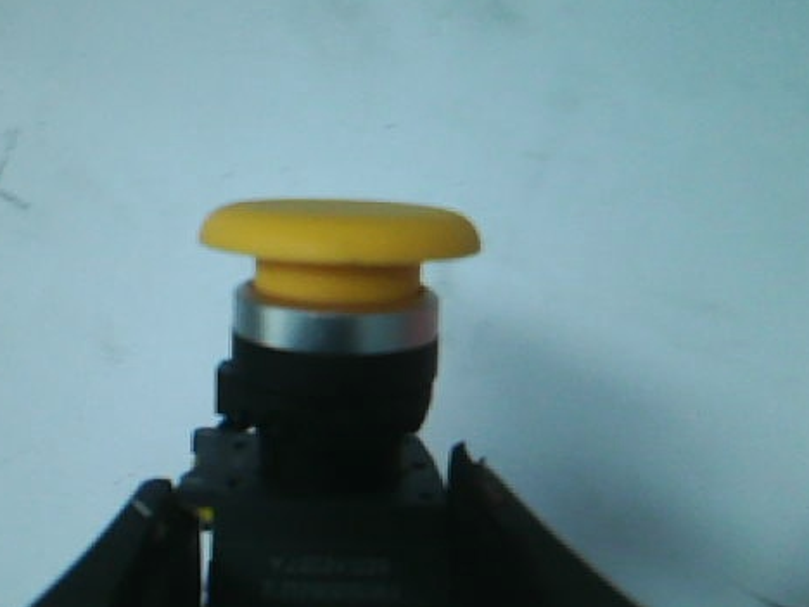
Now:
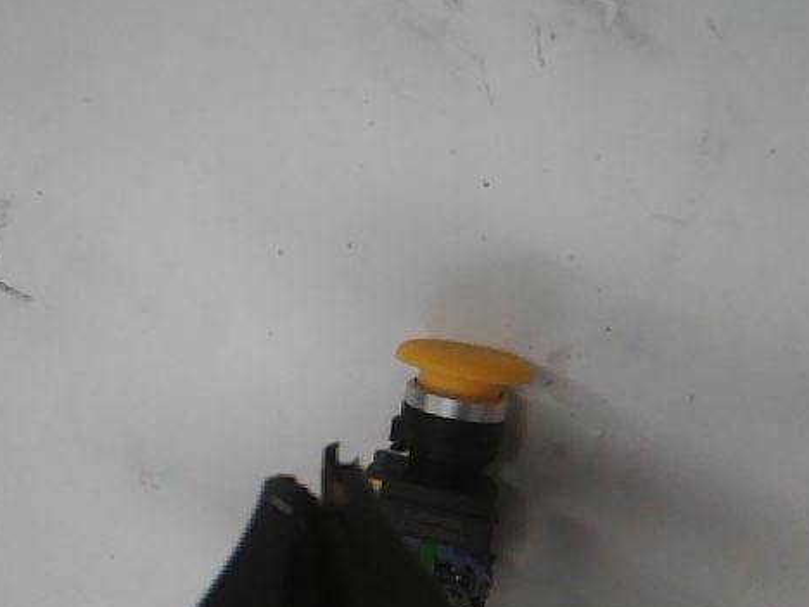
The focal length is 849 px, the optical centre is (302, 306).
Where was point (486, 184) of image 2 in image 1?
[387, 128]
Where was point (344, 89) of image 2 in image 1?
[284, 51]
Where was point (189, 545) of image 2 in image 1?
[137, 409]
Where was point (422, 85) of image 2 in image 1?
[343, 50]
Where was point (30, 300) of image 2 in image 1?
[27, 209]
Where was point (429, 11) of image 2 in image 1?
out of view
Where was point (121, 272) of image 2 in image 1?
[101, 189]
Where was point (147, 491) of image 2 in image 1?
[108, 365]
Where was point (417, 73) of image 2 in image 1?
[339, 41]
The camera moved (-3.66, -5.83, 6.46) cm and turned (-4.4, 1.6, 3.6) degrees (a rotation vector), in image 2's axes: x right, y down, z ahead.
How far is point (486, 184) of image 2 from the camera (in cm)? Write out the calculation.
Match in image 1: (387, 128)
Lens distortion: small
Corrected for the turn = (387, 128) rotated by (4.4, -1.6, -3.6) degrees = (351, 55)
Disparity in x = 351 − 486 = -135 px
Pixels from centre = 351 − 302 = 49 px
Depth = (focal length × move right − pixels from centre × move ahead) ÷ disparity = (849 × (-3.66) − 49 × 6.46) ÷ (-135) = (-3107.34 − 316.54) ÷ (-135) = -3423.88 ÷ (-135) = 25.4 cm
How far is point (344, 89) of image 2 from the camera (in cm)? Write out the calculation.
Match in image 1: (284, 51)
Lens distortion: small
Corrected for the turn = (284, 51) rotated by (4.4, -1.6, -3.6) degrees = (241, -20)
Disparity in y = -20 − 89 = -109 px
Pixels from centre = -20 − 306 = -326 px
Depth = (focal length × move down − pixels from centre × move ahead) ÷ disparity = (849 × (-5.83) − (-326) × 6.46) ÷ (-109) = (-4949.67 − (-2105.96)) ÷ (-109) = -2843.71 ÷ (-109) = 26.1 cm
